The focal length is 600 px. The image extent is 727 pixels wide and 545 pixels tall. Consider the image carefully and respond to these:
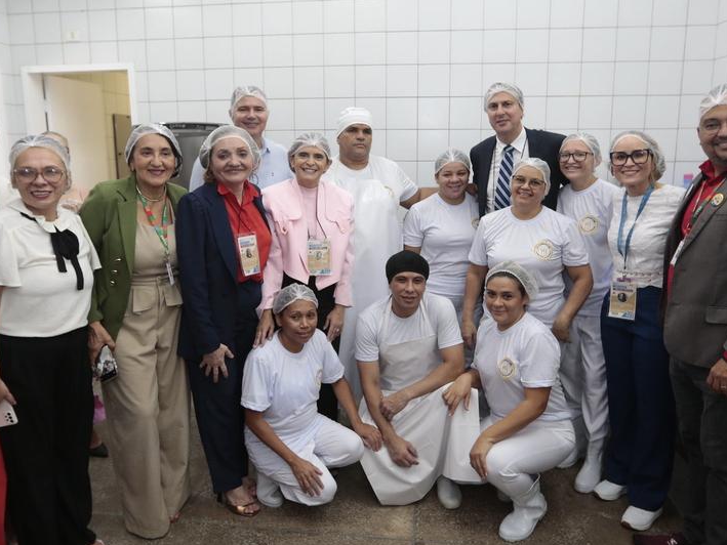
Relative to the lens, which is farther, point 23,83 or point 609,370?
point 23,83

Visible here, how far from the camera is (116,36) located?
456 centimetres

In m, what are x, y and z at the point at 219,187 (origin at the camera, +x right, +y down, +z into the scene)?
(-0.58, -0.34, 2.41)

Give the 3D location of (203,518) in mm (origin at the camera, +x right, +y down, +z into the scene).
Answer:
(-703, 1081, 2617)

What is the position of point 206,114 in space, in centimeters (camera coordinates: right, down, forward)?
(-122, -123, 462)

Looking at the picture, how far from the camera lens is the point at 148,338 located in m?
2.35

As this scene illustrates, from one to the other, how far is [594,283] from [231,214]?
1721 mm

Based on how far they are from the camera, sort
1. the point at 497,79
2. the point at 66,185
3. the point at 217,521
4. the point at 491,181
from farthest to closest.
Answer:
the point at 497,79, the point at 491,181, the point at 217,521, the point at 66,185

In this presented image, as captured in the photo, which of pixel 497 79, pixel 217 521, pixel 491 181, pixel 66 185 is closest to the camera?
pixel 66 185

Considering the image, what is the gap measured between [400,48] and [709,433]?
330cm

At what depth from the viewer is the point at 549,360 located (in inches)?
97.8

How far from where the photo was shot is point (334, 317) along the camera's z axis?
2.80m

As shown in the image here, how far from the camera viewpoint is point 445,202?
312 cm

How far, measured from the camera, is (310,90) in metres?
4.46

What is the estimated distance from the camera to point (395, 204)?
3127 millimetres

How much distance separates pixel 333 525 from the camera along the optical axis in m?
2.58

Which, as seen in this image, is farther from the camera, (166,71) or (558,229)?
(166,71)

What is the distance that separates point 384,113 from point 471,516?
9.52ft

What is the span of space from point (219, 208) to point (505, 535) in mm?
1763

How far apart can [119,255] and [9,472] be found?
85 centimetres

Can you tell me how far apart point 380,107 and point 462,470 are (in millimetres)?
2782

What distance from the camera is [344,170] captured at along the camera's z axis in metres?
3.11

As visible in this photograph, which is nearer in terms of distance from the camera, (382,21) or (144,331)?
(144,331)
